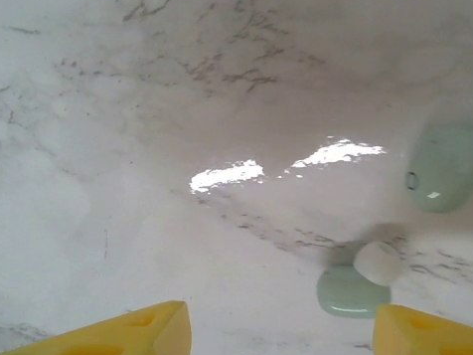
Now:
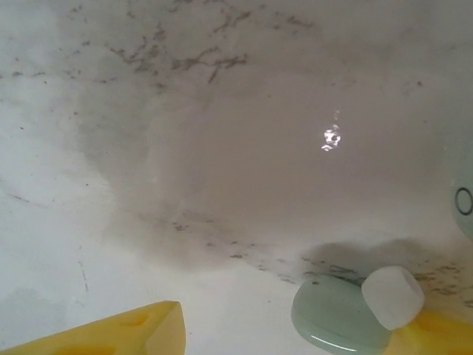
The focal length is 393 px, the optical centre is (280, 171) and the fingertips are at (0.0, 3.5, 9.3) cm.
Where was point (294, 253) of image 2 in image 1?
[290, 225]
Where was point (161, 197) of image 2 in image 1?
[192, 175]
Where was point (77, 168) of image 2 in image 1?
[126, 149]
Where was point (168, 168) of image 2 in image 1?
[203, 153]
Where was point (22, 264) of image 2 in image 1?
[50, 232]
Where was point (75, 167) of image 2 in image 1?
[124, 148]
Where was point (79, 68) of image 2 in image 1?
[150, 73]
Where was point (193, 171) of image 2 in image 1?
[222, 156]
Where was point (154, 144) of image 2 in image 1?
[196, 134]
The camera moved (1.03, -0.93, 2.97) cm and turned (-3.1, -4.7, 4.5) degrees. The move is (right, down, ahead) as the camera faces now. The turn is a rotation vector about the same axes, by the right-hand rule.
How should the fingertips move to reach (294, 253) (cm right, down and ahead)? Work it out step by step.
Match in image 1: (290, 225)
Lens distortion: small
Without the rotation = (290, 225) rotated by (3.1, 4.7, -4.5) degrees = (326, 202)
Disparity in y = 202 - 253 = -51 px
Pixels from centre = 202 - 171 = 31 px
Depth = (focal length · move down - pixels from centre · move ahead) / disparity = (393 · (-0.93) - 31 · 2.97) / (-51) = (-365.49 - 92.07) / (-51) = -457.56 / (-51) = 9.0 cm
Right of the camera = (x - centre x) · depth / focal length = (294 - 280) · 9.0 / 393 = 0.3 cm
Down from the camera = (y - centre y) · depth / focal length = (253 - 171) · 9.0 / 393 = 1.9 cm
Offset = (right, down, depth) - fingertips = (0.3, 1.9, 9.0) - (0.0, 3.5, 9.3) = (0.3, -1.6, -0.3) cm
Would closing now pinch that exact spot? maybe
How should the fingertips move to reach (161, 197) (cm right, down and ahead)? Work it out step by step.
Match in image 1: (192, 175)
Lens distortion: small
Without the rotation = (192, 175) rotated by (3.1, 4.7, -4.5) degrees = (225, 159)
Disparity in x = 225 - 161 = 64 px
Pixels from centre = 225 - 280 = -55 px
Depth = (focal length · move right - pixels from centre · move ahead) / disparity = (393 · 1.03 - (-55) · 2.97) / 64 = (404.79 - (-163.35)) / 64 = 568.14 / 64 = 8.9 cm
Right of the camera = (x - centre x) · depth / focal length = (161 - 280) · 8.9 / 393 = -2.7 cm
Down from the camera = (y - centre y) · depth / focal length = (197 - 171) · 8.9 / 393 = 0.6 cm
Offset = (right, down, depth) - fingertips = (-2.7, 0.6, 8.9) - (0.0, 3.5, 9.3) = (-2.7, -2.9, -0.4) cm
Would closing now pinch that exact spot? no
